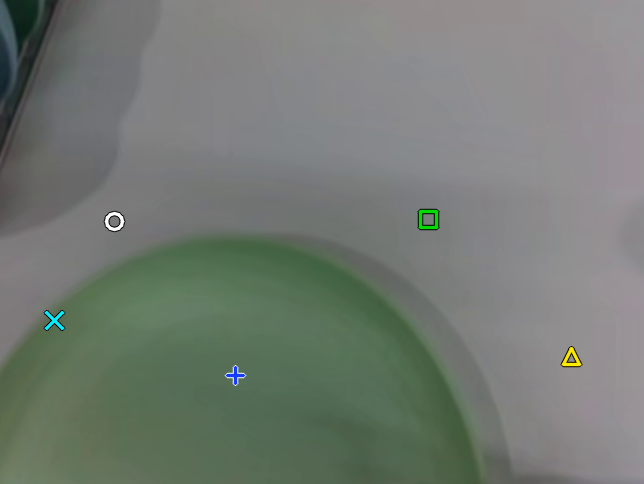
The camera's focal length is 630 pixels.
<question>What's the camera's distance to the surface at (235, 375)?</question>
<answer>Approximately 24.5 cm</answer>
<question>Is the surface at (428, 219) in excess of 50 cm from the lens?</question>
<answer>No</answer>
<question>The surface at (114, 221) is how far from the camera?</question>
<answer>Approximately 29.2 cm</answer>
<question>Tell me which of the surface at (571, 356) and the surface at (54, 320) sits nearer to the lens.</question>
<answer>The surface at (571, 356)</answer>
